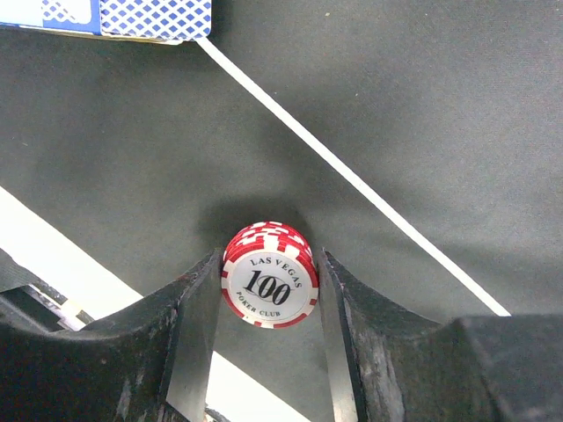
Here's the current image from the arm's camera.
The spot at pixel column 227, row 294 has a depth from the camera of 0.141 m.
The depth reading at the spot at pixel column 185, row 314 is 0.090 m.
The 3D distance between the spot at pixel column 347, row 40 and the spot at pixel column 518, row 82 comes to 0.067 m.
